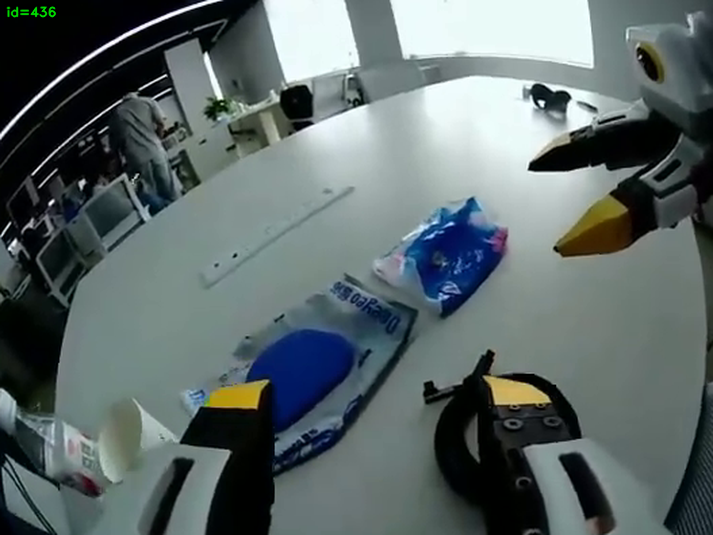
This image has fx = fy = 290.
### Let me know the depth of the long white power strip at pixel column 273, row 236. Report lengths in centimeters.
42.8 cm

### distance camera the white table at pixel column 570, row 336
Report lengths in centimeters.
19.5 cm

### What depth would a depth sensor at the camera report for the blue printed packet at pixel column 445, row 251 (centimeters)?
29.1 cm

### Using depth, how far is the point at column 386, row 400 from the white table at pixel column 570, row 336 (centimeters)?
17.0 cm

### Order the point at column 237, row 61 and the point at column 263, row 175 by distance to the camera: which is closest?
The point at column 263, row 175

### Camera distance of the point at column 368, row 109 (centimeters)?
100.8 cm

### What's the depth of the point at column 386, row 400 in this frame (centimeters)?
20.7 cm

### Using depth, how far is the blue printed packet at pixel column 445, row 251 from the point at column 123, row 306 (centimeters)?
55.5 cm

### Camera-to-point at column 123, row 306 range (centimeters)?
40.5 cm

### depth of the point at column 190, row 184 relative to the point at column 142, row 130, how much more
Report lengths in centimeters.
111.7 cm

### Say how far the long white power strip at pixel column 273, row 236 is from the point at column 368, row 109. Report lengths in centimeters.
83.5 cm

